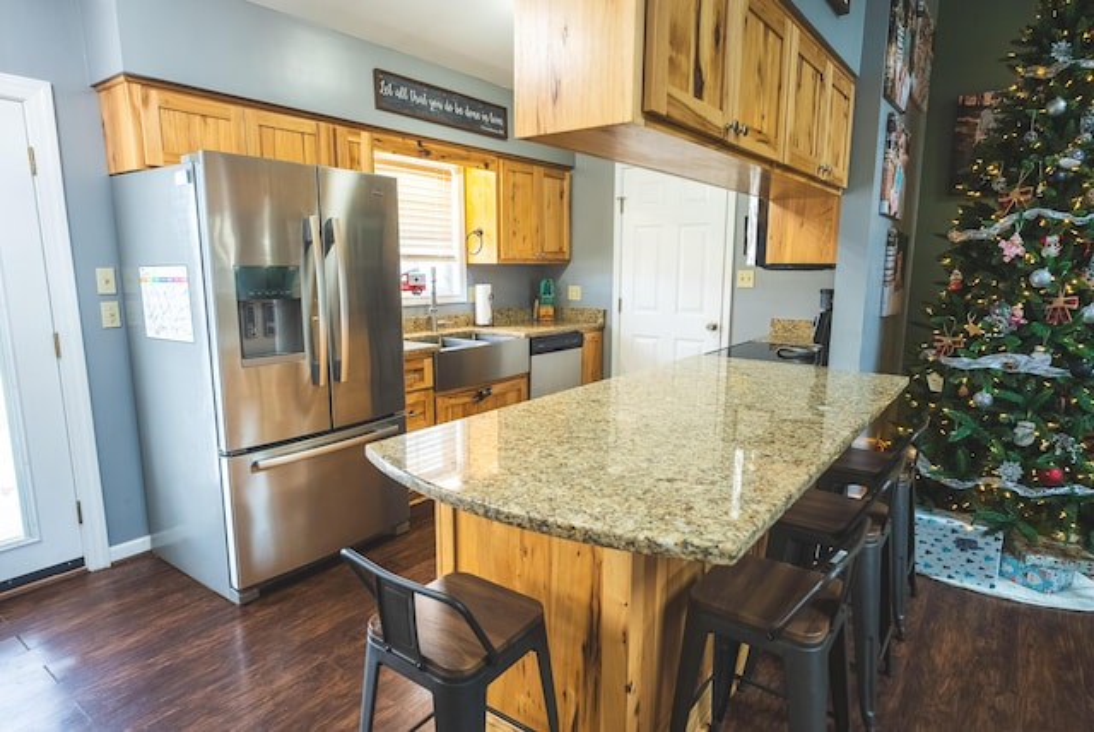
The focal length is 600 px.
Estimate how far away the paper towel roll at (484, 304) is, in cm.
431.2
